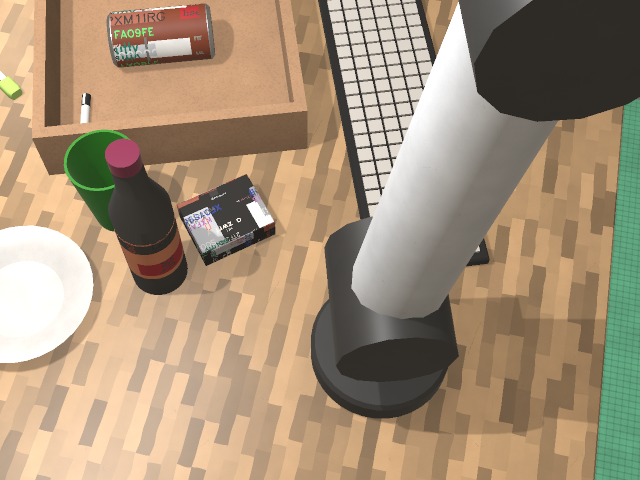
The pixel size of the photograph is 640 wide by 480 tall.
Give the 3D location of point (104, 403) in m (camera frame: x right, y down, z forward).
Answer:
(-0.218, 0.166, 0.920)

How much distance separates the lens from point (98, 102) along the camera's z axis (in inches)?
42.97

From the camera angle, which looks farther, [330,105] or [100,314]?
[330,105]

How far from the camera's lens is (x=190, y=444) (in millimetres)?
901

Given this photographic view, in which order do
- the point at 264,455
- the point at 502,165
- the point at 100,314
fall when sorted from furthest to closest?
the point at 100,314
the point at 264,455
the point at 502,165

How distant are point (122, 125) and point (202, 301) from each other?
211 millimetres

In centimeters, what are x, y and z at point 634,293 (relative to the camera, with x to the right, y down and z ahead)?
(60.9, 10.4, 175.8)

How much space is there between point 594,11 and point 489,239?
2.010 ft

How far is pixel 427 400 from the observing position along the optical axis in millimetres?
916

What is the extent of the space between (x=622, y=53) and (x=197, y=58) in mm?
729

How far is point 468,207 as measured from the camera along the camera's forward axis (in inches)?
23.72

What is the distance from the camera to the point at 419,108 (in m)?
0.58

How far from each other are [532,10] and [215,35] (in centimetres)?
78.3

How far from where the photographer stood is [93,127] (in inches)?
38.88

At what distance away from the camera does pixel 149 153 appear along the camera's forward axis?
3.393 ft

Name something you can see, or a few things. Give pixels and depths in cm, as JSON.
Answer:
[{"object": "can", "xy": [160, 35], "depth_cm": 106.7}, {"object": "bottle", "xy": [144, 222], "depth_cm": 84.7}]

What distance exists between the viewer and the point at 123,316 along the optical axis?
0.96 metres

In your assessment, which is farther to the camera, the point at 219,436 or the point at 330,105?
the point at 330,105
